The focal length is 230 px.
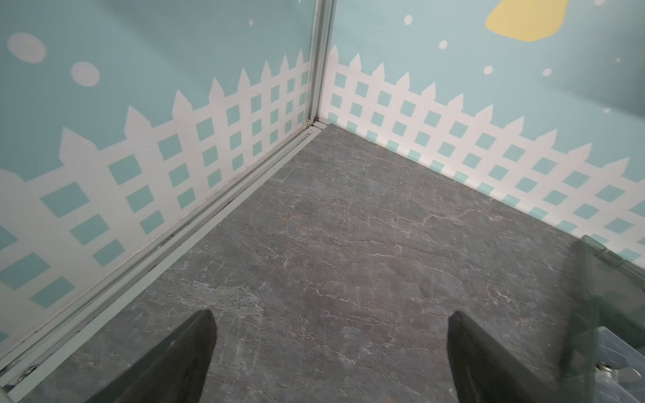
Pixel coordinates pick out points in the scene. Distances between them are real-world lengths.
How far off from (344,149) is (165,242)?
389 millimetres

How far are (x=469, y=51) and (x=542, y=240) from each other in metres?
0.38

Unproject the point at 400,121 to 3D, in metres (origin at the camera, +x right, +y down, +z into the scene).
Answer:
(0.193, -0.185, 0.567)

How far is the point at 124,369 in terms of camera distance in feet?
0.80

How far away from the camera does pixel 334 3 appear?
19.43 inches

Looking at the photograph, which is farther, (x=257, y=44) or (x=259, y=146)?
(x=259, y=146)

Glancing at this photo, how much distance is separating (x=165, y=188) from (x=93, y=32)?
7.64 inches

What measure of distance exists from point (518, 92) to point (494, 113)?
0.05 meters

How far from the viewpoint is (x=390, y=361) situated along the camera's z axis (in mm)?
284

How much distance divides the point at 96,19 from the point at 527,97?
2.083 ft

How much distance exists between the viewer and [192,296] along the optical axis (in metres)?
0.30

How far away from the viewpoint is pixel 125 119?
0.27 meters

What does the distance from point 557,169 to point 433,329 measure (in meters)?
0.43

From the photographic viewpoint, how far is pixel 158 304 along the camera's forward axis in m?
0.28

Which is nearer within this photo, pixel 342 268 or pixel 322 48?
pixel 342 268

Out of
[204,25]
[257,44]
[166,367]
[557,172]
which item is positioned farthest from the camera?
[557,172]

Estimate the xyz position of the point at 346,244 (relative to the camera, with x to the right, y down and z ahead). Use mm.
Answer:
(39, 64, 378)

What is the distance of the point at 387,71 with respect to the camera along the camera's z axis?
522mm

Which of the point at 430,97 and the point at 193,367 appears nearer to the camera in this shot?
the point at 193,367

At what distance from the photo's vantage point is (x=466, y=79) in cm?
45.9

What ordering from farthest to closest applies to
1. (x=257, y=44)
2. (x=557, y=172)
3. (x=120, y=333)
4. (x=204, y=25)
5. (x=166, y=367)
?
(x=557, y=172), (x=257, y=44), (x=204, y=25), (x=120, y=333), (x=166, y=367)

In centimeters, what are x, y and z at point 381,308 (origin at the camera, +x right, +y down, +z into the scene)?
(8.1, 13.5, 32.2)

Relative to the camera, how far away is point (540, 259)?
0.42 m
